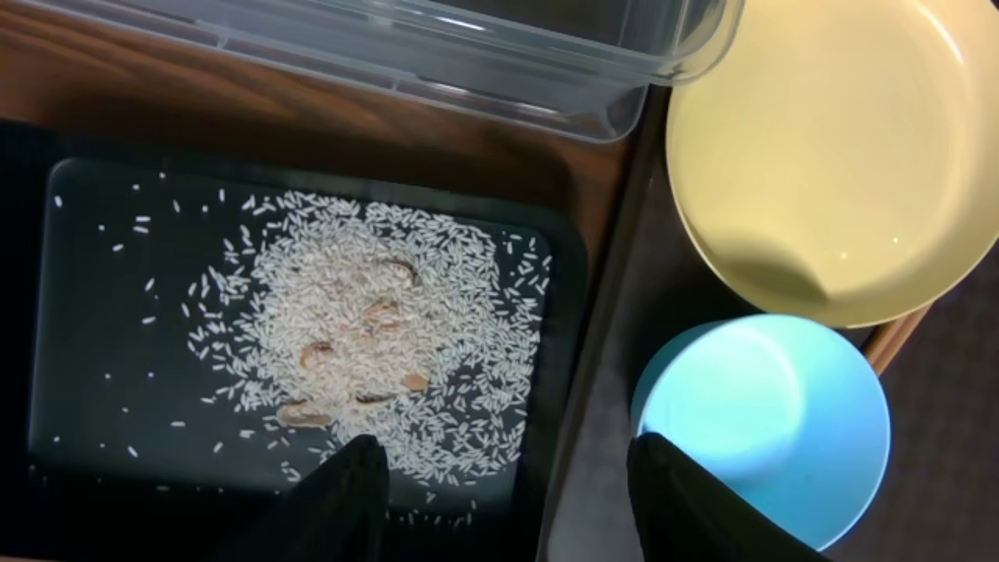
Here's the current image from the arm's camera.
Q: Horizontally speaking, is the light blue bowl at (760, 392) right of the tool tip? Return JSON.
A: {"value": true}
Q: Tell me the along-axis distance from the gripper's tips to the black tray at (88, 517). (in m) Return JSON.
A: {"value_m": 0.103}
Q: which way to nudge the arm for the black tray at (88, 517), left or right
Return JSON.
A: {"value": "left"}
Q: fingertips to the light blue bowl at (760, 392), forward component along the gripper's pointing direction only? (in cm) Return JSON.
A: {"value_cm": 14.7}
